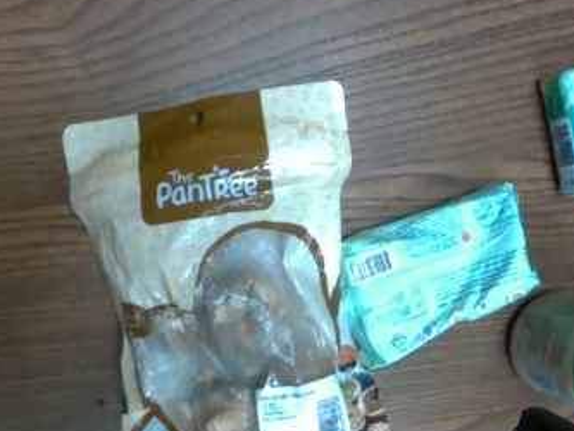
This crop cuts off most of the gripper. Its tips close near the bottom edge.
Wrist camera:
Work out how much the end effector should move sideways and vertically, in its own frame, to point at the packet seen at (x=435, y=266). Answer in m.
Right: 0.111 m, down: 0.089 m.

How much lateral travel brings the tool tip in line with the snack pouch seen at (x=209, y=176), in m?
Left: 0.018 m.

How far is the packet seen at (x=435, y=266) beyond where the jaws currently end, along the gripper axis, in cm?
21.1 cm.

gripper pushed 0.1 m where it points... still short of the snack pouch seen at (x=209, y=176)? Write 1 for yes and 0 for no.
1

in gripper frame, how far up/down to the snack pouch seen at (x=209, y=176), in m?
Down: 0.030 m.

